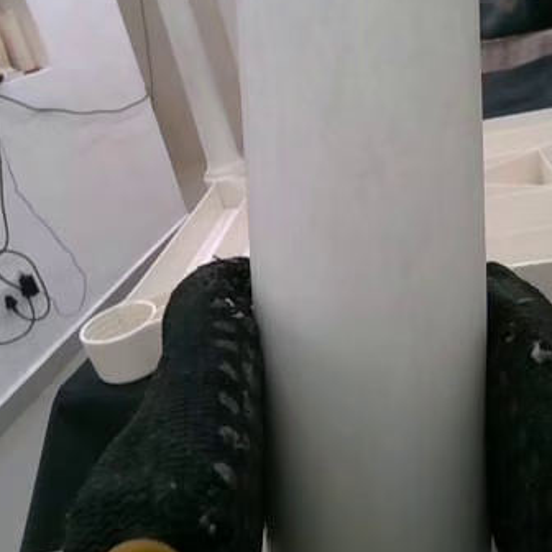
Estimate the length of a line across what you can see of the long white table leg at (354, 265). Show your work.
Actual size ≈ 2.7 cm
Edge pixels: (251, 269), (484, 262)
Size in the image = √((484 − 251)² + (269 − 262)²) = 233 px
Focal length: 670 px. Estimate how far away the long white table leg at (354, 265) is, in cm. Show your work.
Depth = focal length × actual size ÷ size in the image = 670 × 2.7 ÷ 233 = 7.8 cm
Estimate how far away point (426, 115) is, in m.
0.072
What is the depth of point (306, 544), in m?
0.078
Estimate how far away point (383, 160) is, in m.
0.071
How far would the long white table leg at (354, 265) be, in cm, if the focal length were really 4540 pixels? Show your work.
Depth = focal length × actual size ÷ size in the image = 4540 × 2.7 ÷ 233 = 52.6 cm
